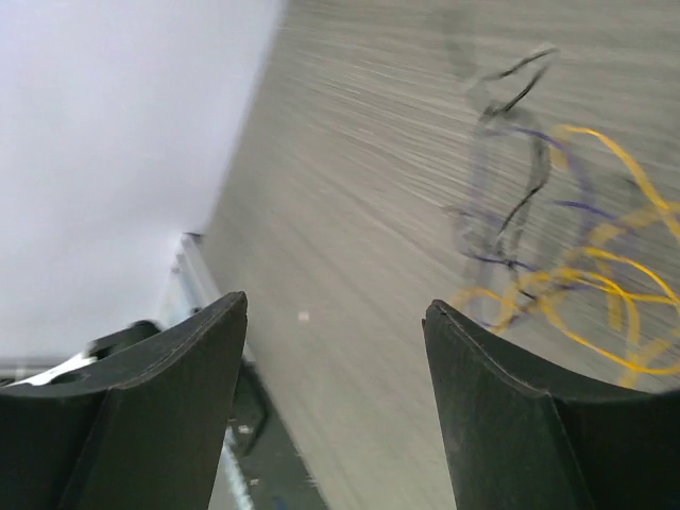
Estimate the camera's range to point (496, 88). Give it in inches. 10.9in or so.
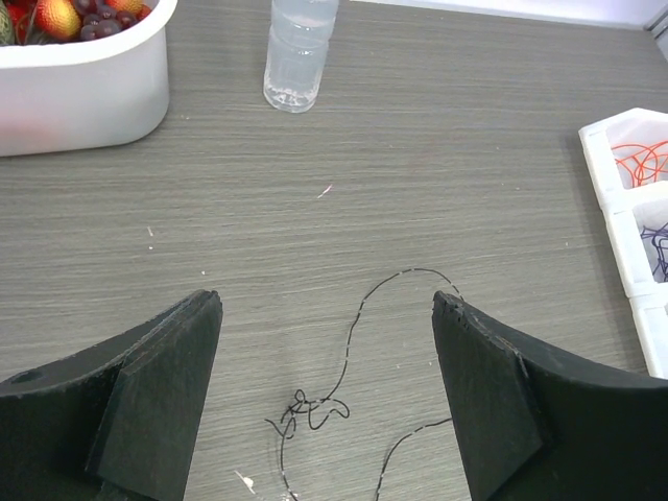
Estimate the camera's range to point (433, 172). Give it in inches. 19.8in or so.
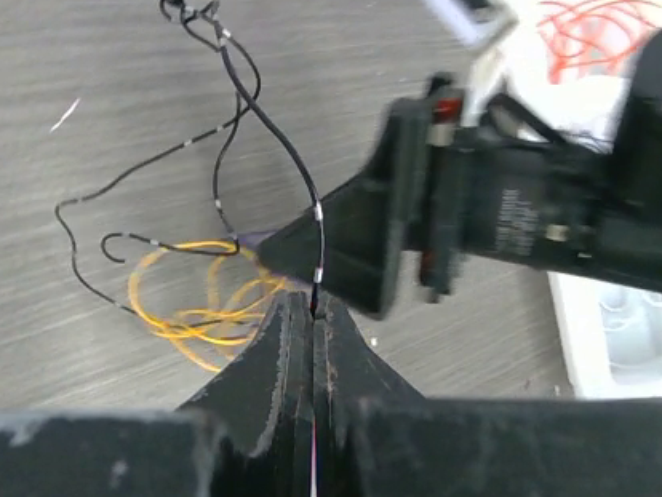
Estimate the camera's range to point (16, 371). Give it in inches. 12.2in or so.
